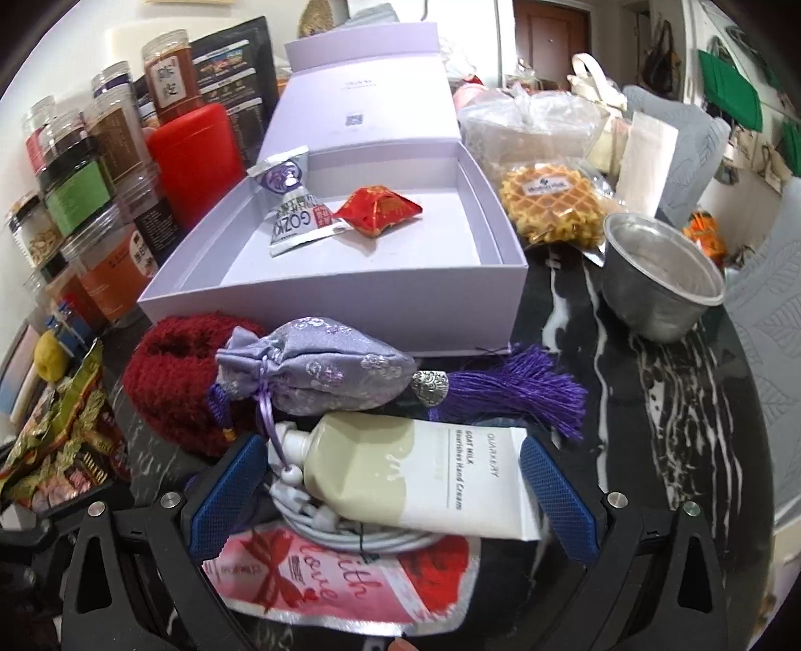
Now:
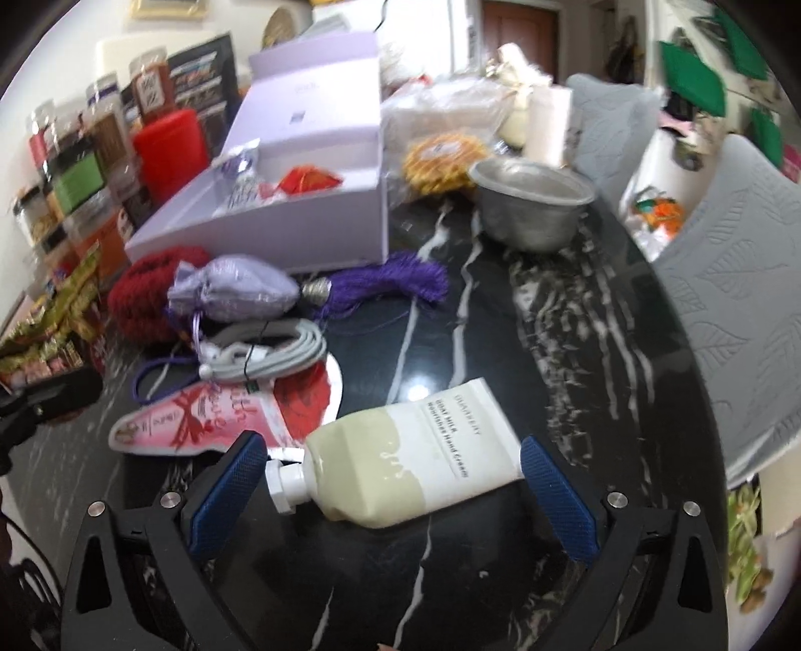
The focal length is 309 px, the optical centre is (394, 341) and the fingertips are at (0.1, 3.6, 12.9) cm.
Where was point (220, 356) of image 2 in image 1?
[315, 517]
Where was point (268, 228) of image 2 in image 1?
[351, 300]
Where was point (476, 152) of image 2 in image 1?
[589, 196]
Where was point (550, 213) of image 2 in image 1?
[691, 309]
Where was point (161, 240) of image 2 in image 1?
[192, 299]
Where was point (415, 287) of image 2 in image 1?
[553, 417]
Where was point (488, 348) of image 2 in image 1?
[628, 479]
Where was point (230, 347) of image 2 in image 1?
[330, 510]
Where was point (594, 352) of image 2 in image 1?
[707, 467]
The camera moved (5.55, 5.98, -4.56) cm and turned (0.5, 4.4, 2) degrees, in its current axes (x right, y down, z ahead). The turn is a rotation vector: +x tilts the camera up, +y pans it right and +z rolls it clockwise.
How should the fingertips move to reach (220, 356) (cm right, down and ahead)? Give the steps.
Same point in image 1: (315, 517)
Lens distortion: too large to triangulate
Estimated depth ≈ 13.9 cm
Right of the camera ≈ -8.8 cm
Down from the camera ≈ 0.8 cm
From the fingertips = (right, down, depth) - fingertips = (-8.8, 0.8, 13.9) - (0.1, 3.6, 12.9) = (-8.9, -2.8, 1.0) cm
Between the fingers? no
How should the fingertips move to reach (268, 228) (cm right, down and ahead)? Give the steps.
Same point in image 1: (351, 300)
Lens distortion: too large to triangulate
Estimated depth ≈ 18.4 cm
Right of the camera ≈ -8.4 cm
Down from the camera ≈ -7.6 cm
From the fingertips = (right, down, depth) - fingertips = (-8.4, -7.6, 18.4) - (0.1, 3.6, 12.9) = (-8.5, -11.2, 5.5) cm
Between the fingers? no
